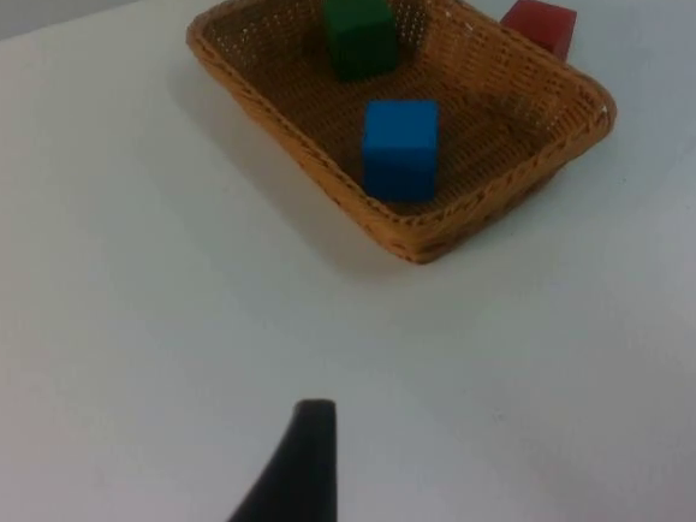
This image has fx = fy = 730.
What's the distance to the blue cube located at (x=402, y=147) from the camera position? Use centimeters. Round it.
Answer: 48 centimeters
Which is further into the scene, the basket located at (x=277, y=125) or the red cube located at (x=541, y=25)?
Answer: The red cube
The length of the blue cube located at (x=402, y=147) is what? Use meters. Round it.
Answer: 0.07 meters
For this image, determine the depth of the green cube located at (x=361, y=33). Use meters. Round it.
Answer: 0.57 meters
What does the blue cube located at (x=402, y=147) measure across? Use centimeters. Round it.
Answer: 5 centimeters
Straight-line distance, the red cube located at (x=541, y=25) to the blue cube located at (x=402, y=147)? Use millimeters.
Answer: 185 millimeters
